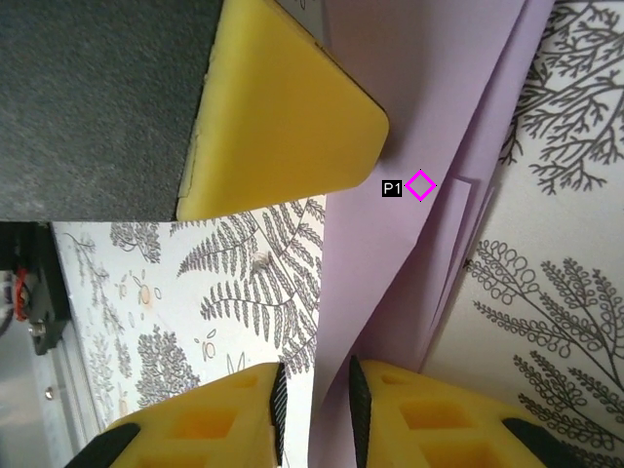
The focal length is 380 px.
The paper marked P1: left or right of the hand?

Right.

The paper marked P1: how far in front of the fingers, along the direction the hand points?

0.010 m.

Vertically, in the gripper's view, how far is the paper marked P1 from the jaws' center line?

Up: 0.046 m.

